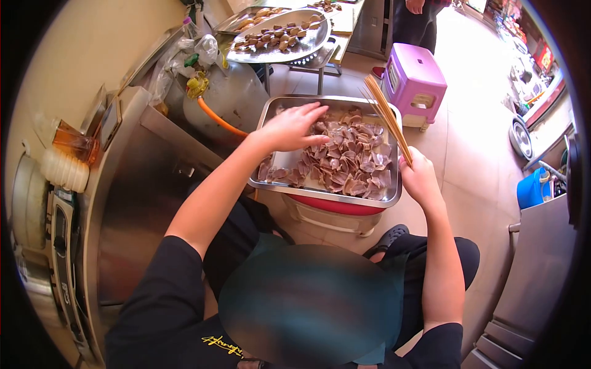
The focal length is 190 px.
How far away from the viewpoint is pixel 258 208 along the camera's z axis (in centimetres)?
67.6

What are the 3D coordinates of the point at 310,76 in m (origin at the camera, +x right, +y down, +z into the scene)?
(0.124, -0.727, 1.161)

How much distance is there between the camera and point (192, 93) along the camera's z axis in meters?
0.430

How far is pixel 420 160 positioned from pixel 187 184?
0.659 m

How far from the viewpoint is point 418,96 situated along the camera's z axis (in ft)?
2.115

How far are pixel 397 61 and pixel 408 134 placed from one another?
0.413m

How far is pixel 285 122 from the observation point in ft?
1.182

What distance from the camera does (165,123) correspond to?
0.377 meters

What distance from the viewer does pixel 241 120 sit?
590 mm

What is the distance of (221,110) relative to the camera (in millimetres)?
549

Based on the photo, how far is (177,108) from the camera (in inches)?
26.94

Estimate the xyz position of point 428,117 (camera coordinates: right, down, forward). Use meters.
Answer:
(0.684, -0.325, 0.731)

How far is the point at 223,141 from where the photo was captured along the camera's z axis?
672 mm

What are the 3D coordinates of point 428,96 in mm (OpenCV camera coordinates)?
(597, -376, 612)
